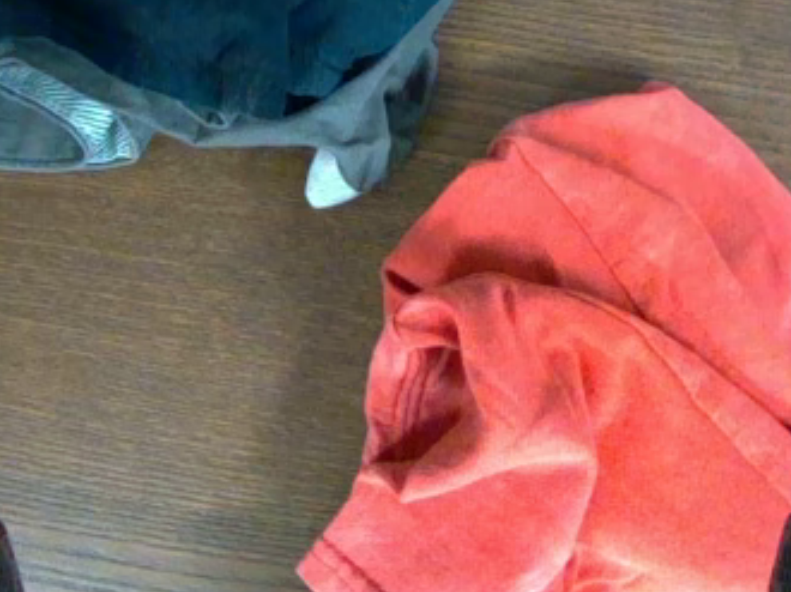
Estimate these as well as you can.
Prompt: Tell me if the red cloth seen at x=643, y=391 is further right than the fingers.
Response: yes

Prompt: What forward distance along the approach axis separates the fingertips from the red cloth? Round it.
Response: 5 inches

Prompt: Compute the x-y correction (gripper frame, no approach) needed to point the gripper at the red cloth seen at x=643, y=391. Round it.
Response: right 3 inches, down 2 inches

